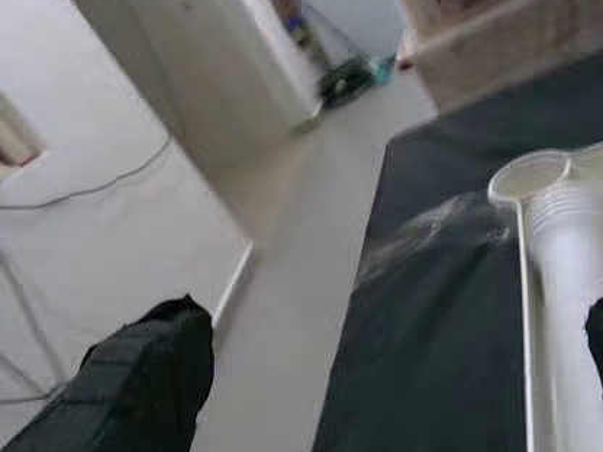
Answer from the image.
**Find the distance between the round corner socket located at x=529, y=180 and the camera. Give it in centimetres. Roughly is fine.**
I'd say 37 centimetres.

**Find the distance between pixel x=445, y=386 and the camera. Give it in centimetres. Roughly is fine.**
I'd say 31 centimetres.

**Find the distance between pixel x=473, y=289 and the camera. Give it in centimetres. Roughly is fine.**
I'd say 37 centimetres.

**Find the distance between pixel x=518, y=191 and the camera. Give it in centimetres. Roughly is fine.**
I'd say 37 centimetres.

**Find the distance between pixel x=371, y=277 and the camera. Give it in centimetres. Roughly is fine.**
I'd say 45 centimetres.

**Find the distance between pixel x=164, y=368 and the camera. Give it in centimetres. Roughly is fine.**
I'd say 8 centimetres.

